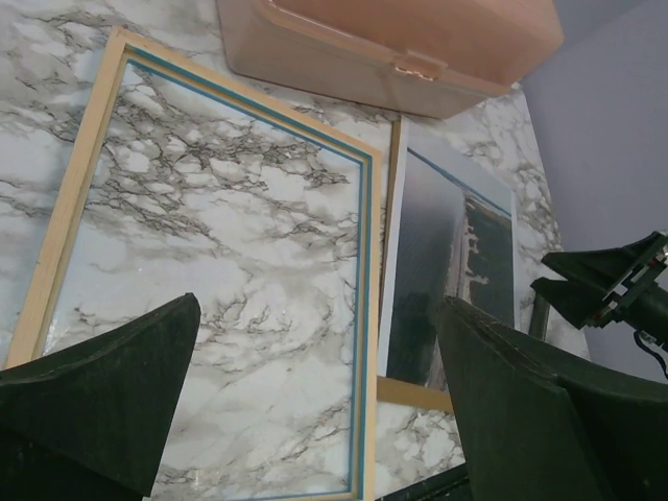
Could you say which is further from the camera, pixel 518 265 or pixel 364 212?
pixel 518 265

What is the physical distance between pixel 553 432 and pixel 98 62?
468mm

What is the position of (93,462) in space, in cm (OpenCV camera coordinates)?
(-5.0, 4.2, 8.3)

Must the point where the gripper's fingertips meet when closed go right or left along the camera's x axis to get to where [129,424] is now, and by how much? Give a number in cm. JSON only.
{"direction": "left", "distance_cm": 4.3}

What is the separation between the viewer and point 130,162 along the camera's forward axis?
383 millimetres

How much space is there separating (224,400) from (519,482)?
13.25 inches

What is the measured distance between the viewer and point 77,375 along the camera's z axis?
7.9 centimetres

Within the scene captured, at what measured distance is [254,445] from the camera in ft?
1.255

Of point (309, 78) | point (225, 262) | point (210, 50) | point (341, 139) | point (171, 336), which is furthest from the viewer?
point (341, 139)

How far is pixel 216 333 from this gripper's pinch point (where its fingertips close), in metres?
0.268

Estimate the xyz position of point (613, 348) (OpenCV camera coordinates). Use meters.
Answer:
(0.534, 0.179, 0.782)

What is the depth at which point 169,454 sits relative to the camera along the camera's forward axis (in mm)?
340

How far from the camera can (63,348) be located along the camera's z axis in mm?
317

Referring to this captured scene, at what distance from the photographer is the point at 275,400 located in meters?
0.406

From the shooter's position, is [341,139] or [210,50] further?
[341,139]

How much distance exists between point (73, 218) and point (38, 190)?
3.5cm

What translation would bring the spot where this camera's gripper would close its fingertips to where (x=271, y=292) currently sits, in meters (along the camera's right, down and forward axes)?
(-0.062, 0.021, 0.284)

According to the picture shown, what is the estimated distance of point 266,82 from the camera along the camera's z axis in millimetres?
500

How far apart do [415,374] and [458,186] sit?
32.5cm

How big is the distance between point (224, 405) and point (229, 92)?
0.333 metres

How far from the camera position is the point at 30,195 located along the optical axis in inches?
12.97

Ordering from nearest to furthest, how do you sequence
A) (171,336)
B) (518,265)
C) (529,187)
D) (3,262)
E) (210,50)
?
1. (171,336)
2. (3,262)
3. (210,50)
4. (518,265)
5. (529,187)

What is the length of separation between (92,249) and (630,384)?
379 millimetres

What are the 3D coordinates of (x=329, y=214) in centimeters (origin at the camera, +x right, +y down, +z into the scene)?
(-0.9, -5.0, 50.5)

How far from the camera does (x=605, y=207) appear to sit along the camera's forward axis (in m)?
0.807

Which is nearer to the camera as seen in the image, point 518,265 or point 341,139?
point 341,139

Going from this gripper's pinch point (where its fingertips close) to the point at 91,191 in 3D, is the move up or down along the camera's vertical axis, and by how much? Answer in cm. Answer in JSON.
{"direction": "up", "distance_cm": 7.5}
